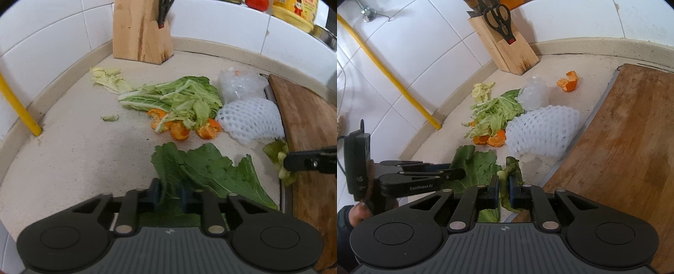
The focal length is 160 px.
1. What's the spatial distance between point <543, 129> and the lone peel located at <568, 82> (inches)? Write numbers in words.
Four inches.
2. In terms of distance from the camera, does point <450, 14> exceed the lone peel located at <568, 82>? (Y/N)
Y.
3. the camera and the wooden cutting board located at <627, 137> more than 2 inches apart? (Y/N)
Y.
